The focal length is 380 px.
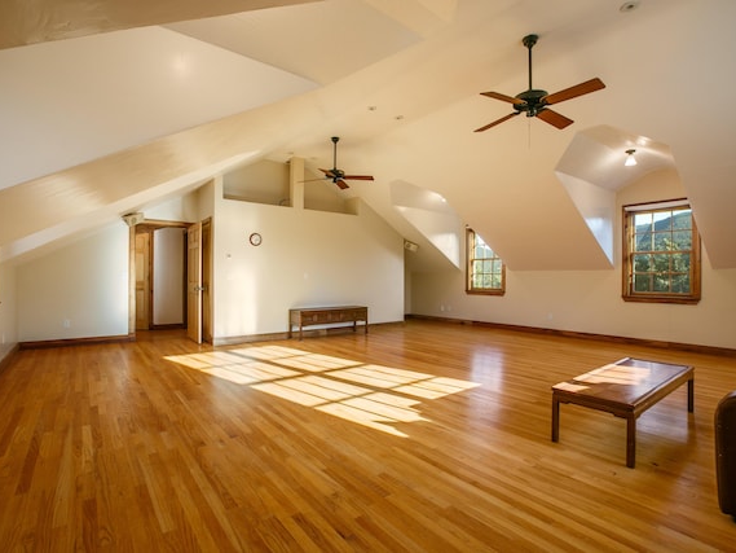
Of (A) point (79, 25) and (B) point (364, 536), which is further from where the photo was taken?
(B) point (364, 536)

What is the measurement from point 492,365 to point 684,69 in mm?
3661

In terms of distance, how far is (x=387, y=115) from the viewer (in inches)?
198

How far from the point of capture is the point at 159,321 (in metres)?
8.35

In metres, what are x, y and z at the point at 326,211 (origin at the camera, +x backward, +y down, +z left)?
(-8.02, -1.37, 0.88)

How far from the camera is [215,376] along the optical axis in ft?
14.6

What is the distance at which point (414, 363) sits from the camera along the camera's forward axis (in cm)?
514

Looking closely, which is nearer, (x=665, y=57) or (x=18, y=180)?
(x=18, y=180)

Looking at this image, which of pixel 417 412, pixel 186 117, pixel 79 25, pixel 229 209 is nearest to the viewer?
pixel 79 25

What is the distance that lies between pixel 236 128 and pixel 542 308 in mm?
7058

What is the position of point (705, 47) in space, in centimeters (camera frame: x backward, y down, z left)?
(-328, -197, -291)

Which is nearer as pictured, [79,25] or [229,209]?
[79,25]

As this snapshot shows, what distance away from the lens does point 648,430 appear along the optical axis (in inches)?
116

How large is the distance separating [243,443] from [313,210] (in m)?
5.65

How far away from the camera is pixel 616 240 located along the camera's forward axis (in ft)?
22.4

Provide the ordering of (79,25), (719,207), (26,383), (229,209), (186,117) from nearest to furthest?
(79,25), (186,117), (26,383), (719,207), (229,209)

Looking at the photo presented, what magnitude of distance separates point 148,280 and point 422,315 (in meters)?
6.69

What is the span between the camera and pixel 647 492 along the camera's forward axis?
209 cm

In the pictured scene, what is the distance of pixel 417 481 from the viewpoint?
2178 millimetres

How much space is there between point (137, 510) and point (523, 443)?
93.8 inches

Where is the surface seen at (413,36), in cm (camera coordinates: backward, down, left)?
(-202, -127, -24)

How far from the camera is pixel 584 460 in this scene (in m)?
2.45

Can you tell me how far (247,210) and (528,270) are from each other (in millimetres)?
5763
